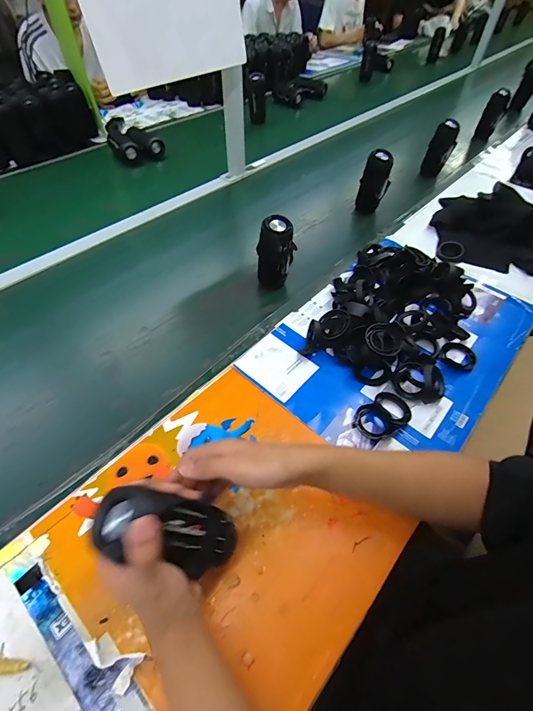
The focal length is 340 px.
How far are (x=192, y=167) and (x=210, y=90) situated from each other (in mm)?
507

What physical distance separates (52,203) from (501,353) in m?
1.484

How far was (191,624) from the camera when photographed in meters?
0.330

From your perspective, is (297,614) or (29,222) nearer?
(297,614)

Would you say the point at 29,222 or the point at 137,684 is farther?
the point at 29,222

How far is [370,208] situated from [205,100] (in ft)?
3.472

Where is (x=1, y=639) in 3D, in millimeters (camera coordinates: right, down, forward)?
(-292, 313, 373)

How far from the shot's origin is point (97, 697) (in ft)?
1.148

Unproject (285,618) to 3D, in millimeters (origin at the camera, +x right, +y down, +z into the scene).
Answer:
(22, 305, 393)

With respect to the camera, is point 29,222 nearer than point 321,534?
No

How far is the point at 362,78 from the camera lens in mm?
2035

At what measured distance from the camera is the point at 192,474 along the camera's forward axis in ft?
1.215

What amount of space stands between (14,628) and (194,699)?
0.757 feet

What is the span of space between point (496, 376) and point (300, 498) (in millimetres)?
425

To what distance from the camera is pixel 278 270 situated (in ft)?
2.374

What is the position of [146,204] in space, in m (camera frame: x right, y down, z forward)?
(-0.471, -0.591, 1.325)

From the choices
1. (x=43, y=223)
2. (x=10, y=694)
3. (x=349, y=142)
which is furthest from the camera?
(x=43, y=223)

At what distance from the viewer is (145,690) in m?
0.350

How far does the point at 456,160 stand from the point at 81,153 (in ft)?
4.463

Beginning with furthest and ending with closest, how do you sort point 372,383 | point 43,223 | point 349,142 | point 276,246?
point 43,223
point 349,142
point 276,246
point 372,383

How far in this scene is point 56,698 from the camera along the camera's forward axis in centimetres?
34.7

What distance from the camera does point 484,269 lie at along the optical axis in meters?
0.784

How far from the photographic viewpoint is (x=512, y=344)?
667 millimetres
